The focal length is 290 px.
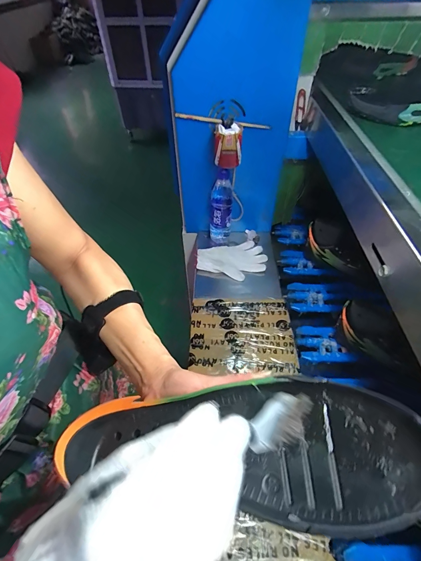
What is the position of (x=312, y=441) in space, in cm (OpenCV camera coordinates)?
(7.9, 12.6, 22.7)

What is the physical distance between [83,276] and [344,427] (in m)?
0.323

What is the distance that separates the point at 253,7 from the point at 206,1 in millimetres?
129

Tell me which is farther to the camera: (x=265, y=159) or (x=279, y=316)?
(x=265, y=159)

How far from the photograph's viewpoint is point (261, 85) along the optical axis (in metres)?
0.745

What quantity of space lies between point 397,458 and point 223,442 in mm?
117

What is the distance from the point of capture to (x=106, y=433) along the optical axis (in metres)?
0.278

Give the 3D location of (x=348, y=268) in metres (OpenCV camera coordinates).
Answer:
(0.384, -0.034, 0.811)

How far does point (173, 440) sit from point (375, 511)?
5.23 inches

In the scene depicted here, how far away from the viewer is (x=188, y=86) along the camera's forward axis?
2.875 feet

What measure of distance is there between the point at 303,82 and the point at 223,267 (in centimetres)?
48.0

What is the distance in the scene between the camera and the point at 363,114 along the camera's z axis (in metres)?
0.598

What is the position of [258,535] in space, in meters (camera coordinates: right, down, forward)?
(0.075, 0.398, 0.455)

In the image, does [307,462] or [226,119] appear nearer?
[307,462]

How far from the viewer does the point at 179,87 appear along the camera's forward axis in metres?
0.896

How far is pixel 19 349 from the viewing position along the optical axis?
21.2 centimetres

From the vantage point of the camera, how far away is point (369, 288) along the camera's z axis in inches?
30.11

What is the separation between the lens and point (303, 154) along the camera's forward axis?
2.487 feet

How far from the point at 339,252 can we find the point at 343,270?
0.181ft

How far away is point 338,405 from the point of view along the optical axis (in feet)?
0.766

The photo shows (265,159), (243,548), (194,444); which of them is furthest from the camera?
(265,159)

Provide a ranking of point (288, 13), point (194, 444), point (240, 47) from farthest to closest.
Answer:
point (240, 47) > point (288, 13) > point (194, 444)

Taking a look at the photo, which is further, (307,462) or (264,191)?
(264,191)
